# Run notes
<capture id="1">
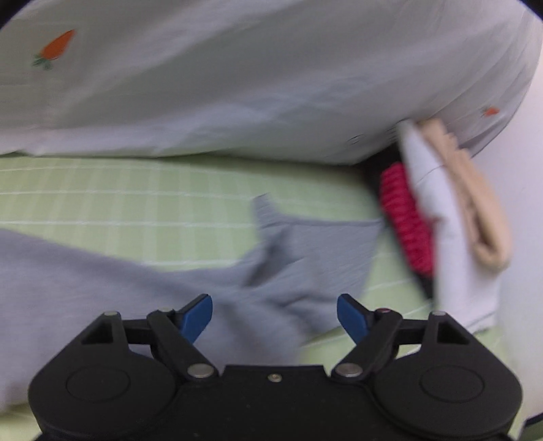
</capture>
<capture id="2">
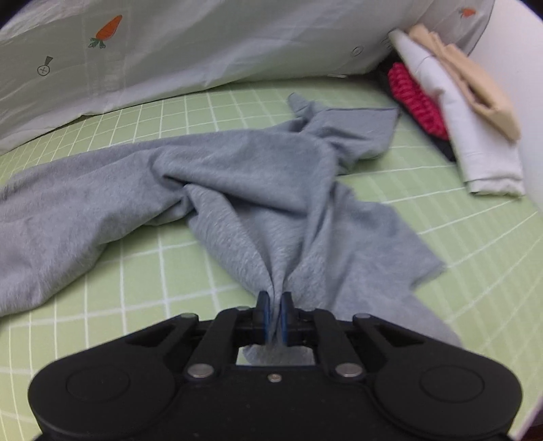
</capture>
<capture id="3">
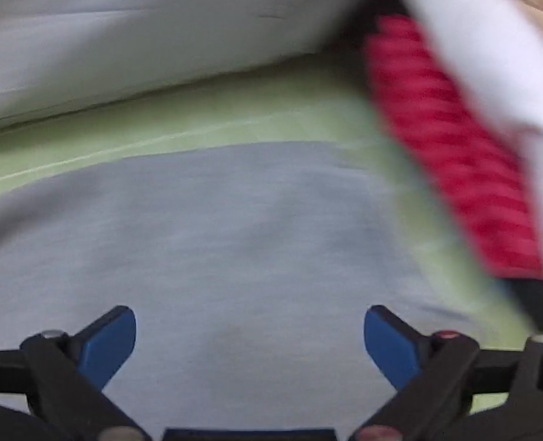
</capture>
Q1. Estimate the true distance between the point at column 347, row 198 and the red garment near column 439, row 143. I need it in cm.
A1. 7

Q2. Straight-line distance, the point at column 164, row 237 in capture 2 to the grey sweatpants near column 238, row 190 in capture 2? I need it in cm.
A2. 8

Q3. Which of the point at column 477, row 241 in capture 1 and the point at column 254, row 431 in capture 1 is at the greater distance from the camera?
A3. point at column 477, row 241 in capture 1

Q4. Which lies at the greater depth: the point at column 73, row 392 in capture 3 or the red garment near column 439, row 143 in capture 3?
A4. red garment near column 439, row 143 in capture 3

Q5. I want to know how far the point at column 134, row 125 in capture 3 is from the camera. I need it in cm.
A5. 29

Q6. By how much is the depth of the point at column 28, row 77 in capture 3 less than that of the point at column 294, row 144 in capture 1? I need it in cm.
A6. 13

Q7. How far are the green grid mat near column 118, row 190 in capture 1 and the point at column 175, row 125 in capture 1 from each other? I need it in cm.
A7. 11

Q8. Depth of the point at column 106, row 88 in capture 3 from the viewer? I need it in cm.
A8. 26

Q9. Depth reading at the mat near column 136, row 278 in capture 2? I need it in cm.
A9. 18

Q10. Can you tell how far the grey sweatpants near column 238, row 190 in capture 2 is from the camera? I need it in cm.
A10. 20

